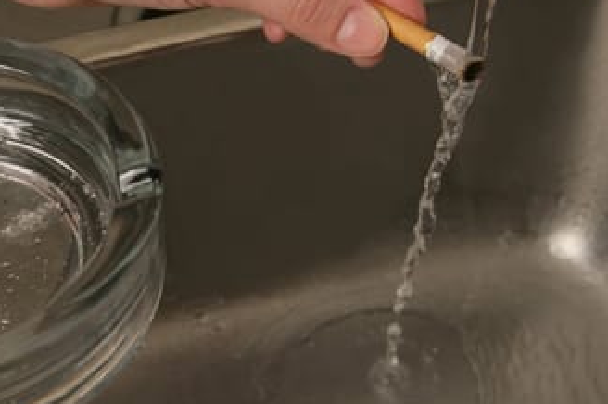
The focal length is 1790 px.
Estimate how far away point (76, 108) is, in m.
0.558
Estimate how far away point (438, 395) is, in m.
0.655
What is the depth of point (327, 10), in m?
0.549
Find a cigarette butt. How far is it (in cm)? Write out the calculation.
Location: (430, 45)
Edges: (371, 2), (479, 73)
Size in the image = √((479 - 371)² + (73 - 2)²) = 129 px
Actual size ≈ 3.8 cm
Depth = focal length × actual size / size in the image = 1790 × 3.8 / 129 = 52.7 cm
